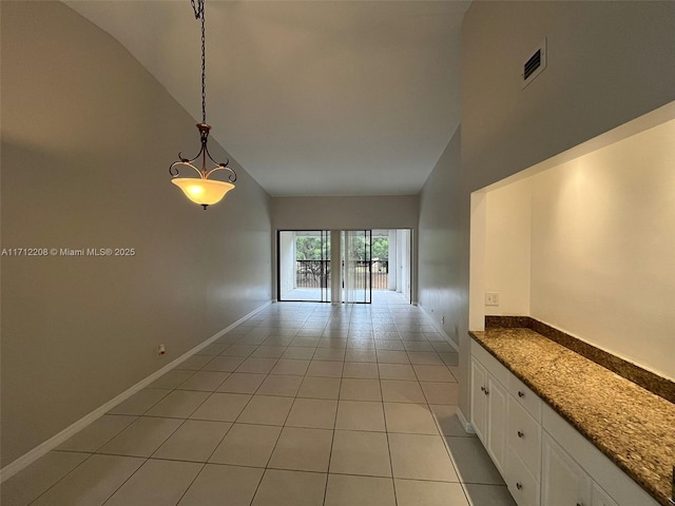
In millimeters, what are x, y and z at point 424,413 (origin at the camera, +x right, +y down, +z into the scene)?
(778, 1439, 2480)

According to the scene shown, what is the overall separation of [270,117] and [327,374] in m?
3.31

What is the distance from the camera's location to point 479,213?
2.09m

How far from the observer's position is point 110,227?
8.28 ft

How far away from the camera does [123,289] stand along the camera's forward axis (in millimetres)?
2688

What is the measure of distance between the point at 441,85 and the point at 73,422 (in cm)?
452

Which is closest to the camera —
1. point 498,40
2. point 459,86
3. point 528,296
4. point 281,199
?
point 498,40

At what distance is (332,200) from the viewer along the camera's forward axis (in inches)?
294

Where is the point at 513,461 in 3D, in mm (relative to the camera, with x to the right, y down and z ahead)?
(975, 1156, 1539)

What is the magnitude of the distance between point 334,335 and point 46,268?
3.63m

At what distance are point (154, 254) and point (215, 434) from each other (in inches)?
78.6

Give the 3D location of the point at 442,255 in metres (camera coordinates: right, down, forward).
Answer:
(1.71, 0.04, 4.51)

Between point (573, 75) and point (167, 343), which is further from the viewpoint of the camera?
point (167, 343)

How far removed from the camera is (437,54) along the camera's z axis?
2.52 m

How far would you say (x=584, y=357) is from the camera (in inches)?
64.9

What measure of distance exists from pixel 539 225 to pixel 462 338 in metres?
1.08

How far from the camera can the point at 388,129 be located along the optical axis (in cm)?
384

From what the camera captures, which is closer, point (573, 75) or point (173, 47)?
point (573, 75)

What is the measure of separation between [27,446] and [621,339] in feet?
12.2

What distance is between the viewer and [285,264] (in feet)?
28.9

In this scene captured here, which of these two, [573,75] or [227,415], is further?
[227,415]

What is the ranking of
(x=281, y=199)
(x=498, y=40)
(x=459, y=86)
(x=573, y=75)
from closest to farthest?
(x=573, y=75) → (x=498, y=40) → (x=459, y=86) → (x=281, y=199)

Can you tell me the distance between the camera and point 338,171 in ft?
18.2
